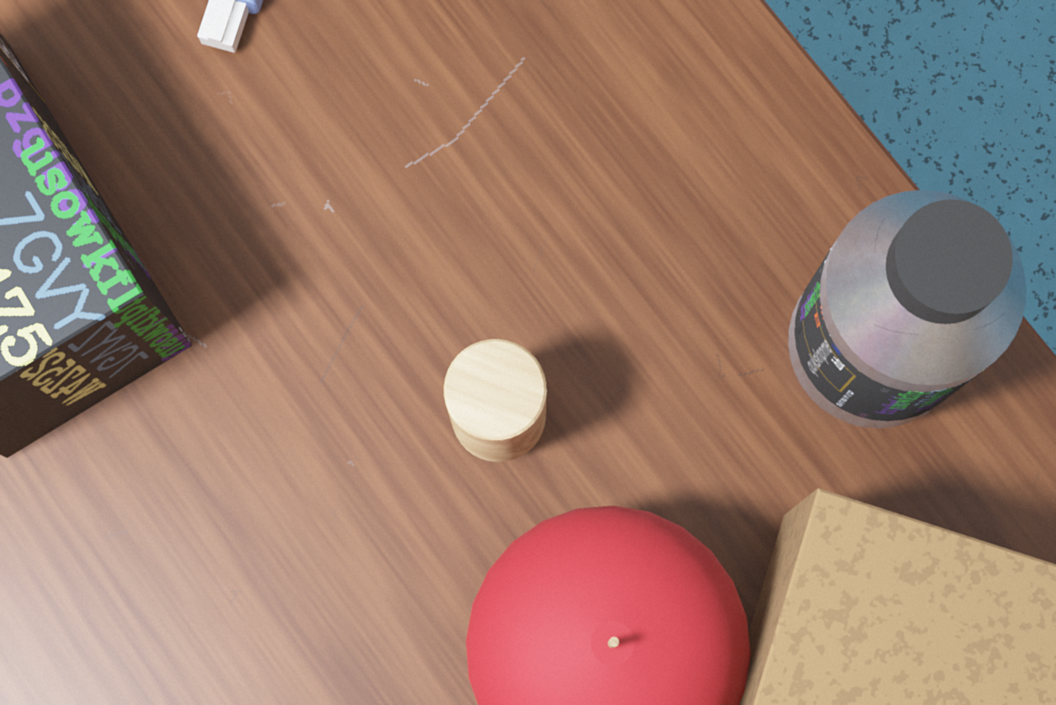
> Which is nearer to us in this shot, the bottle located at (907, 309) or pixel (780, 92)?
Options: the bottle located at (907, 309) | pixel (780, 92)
the bottle located at (907, 309)
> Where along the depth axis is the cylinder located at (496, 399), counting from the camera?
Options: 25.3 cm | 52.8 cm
52.8 cm
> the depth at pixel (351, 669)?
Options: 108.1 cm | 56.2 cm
56.2 cm
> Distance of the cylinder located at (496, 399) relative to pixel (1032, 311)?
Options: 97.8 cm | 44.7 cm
97.8 cm
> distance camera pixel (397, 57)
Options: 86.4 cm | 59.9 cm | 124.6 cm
59.9 cm
